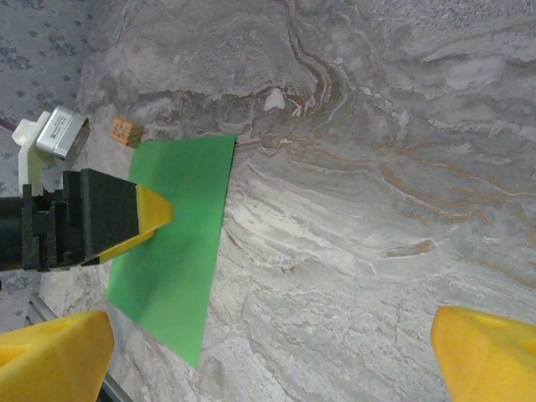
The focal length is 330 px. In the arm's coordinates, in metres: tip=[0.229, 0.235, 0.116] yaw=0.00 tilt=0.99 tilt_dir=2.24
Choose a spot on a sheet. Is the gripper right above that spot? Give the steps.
Sheet: at (172, 251)
Spot straight below the gripper: (409, 308)
Offset right in the picture ≈ -0.219 m
Offset up in the picture ≈ 0.050 m
Picture right, in the arm's axes = (cos(yaw), sin(yaw)) = (cos(0.00), sin(0.00)) = (1.000, 0.000)
Picture up, in the arm's axes = (-sin(yaw), cos(yaw)) = (0.000, 1.000)
Move = offset right × picture right + offset up × picture up = -0.219 × (1.000, 0.000) + 0.050 × (0.000, 1.000) = (-0.219, 0.050) m
Target = tip + move = (0.229, 0.235) + (-0.219, 0.050) = (0.010, 0.285) m
Length of the move = √((-0.219)² + 0.050²) = 0.225 m
Lined up (within 0.02 m)? 0.225 ≥ 0.02, so no
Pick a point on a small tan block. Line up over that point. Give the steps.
Small tan block: at (126, 131)
Spot straight below the gripper: (409, 308)
Offset right in the picture ≈ -0.306 m
Offset up in the picture ≈ 0.203 m
Picture right, in the arm's axes = (cos(yaw), sin(yaw)) = (cos(0.00), sin(0.00)) = (1.000, 0.000)
Picture up, in the arm's axes = (-sin(yaw), cos(yaw)) = (0.000, 1.000)
Move = offset right × picture right + offset up × picture up = -0.306 × (1.000, 0.000) + 0.203 × (0.000, 1.000) = (-0.306, 0.203) m
Target = tip + move = (0.229, 0.235) + (-0.306, 0.203) = (-0.077, 0.438) m
Length of the move = √((-0.306)² + 0.203²) = 0.367 m
Lined up before moving (within 0.02 m)? 0.367 ≥ 0.02, so no
